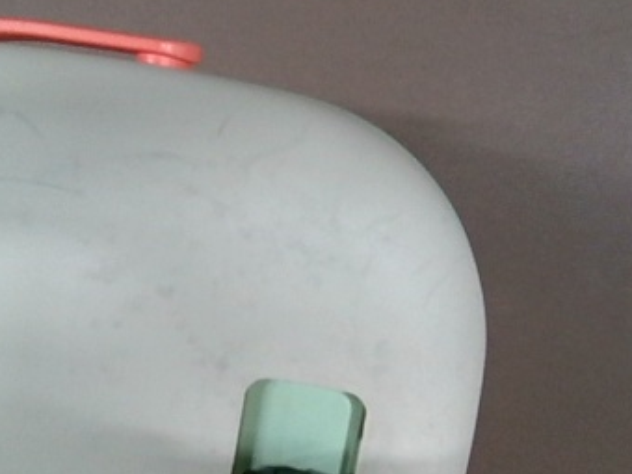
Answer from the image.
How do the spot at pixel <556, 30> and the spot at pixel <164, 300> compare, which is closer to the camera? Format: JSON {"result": "spot at pixel <164, 300>"}
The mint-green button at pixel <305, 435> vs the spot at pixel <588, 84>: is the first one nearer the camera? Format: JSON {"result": true}
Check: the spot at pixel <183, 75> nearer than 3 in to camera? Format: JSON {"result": false}
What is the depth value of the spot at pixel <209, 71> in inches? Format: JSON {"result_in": 12.8}
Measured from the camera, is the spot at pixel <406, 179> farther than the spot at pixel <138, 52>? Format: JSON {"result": false}
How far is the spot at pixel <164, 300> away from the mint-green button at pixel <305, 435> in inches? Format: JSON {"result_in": 1.6}
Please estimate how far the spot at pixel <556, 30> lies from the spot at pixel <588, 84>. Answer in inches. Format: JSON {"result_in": 1.1}
